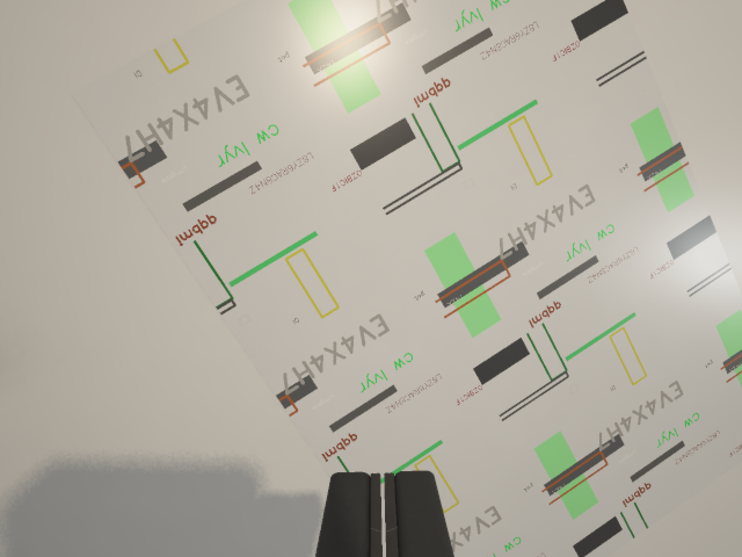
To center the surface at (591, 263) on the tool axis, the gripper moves 0.10 metres right and 0.00 metres up.
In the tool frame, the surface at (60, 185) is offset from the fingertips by 0.11 metres left, 0.04 metres up and 0.10 metres forward.
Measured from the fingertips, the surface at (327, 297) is 0.10 metres away.
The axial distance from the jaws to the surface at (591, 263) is 0.13 metres.
